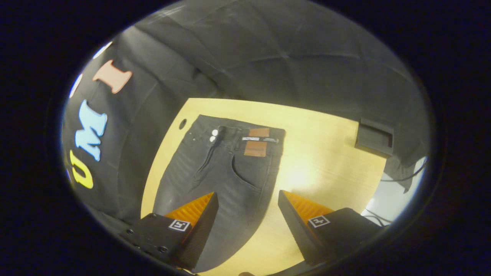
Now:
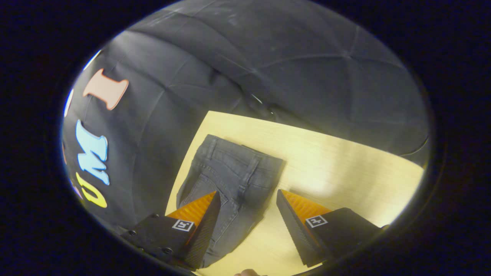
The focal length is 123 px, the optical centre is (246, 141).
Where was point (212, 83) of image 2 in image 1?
[194, 79]
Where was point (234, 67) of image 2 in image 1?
[211, 67]
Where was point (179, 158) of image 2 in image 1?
[162, 138]
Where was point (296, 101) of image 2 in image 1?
[255, 93]
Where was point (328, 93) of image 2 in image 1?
[276, 86]
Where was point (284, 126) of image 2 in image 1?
[227, 103]
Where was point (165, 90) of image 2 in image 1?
[158, 82]
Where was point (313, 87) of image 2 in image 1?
[265, 82]
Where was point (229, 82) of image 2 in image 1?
[208, 78]
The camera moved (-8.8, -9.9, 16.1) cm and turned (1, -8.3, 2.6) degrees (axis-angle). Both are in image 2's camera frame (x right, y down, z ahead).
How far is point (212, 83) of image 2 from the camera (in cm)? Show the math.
In image 1: (194, 79)
Lens distortion: too large to triangulate
Estimated depth ~ 61.8 cm
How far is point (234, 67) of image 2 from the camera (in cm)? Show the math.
In image 1: (211, 67)
Lens distortion: too large to triangulate
Estimated depth ~ 46.3 cm
